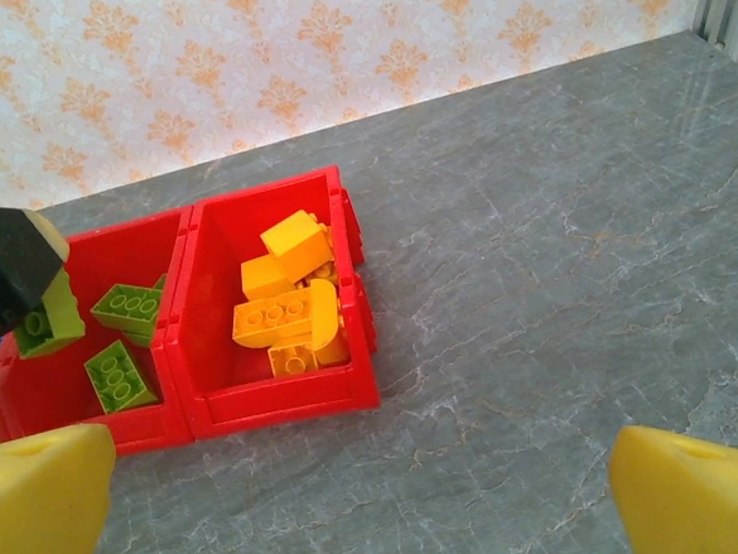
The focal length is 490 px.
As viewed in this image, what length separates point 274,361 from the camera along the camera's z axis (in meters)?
0.338

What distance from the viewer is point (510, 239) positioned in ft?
1.301

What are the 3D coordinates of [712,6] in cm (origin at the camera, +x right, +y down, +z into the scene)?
(36.9, -29.0, 52.4)

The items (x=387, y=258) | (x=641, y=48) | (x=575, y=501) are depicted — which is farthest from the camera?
(x=641, y=48)

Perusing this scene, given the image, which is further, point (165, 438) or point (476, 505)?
point (165, 438)

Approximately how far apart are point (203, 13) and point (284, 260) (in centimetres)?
31.6

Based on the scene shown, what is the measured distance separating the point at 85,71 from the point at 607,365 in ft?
1.901

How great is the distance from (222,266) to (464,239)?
0.197 m

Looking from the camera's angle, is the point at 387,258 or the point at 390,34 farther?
the point at 390,34

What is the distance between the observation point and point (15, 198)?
62.7cm

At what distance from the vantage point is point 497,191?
0.435 meters

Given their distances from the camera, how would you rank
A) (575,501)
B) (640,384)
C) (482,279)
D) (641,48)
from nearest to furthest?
(575,501), (640,384), (482,279), (641,48)

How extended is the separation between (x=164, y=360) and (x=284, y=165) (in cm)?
29.9

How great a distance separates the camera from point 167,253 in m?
0.414

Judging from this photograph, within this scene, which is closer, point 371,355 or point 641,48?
point 371,355

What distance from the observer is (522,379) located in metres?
0.318

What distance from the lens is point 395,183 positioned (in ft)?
1.559

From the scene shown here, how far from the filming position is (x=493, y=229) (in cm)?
40.8

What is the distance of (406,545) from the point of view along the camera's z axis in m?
0.272

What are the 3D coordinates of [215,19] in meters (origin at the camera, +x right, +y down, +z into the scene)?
(-0.161, -0.269, 0.502)

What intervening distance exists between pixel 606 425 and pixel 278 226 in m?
0.253

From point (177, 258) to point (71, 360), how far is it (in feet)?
0.391

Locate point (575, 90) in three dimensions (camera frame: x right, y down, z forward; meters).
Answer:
(0.215, -0.194, 0.507)
